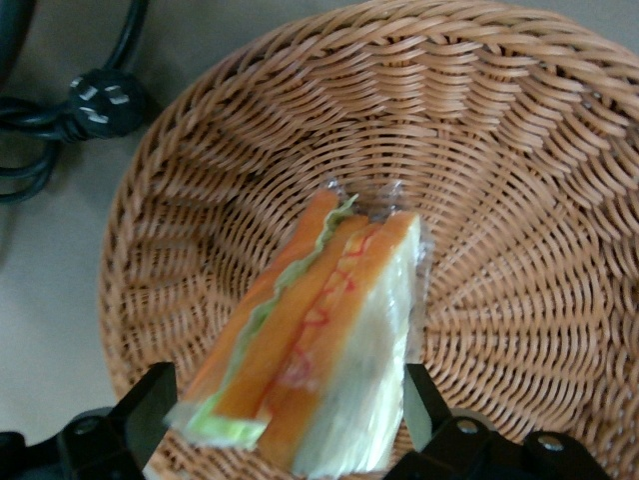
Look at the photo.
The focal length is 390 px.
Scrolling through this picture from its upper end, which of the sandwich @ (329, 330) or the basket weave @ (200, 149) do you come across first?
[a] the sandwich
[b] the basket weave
[b] the basket weave
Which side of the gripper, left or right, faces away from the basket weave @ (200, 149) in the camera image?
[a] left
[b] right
[b] right
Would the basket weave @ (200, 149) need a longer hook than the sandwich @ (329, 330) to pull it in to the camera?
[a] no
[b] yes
[b] yes
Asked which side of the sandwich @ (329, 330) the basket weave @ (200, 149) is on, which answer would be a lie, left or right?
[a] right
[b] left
[a] right
